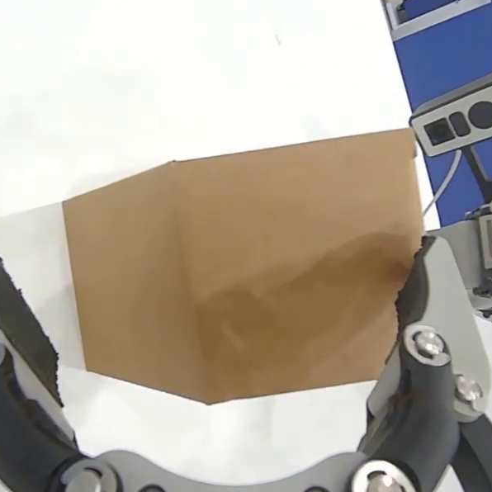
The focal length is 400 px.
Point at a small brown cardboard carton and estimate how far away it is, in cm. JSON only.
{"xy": [252, 274], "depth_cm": 11.6}
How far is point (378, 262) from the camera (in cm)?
12.4
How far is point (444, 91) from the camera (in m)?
1.022
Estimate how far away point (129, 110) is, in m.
0.213
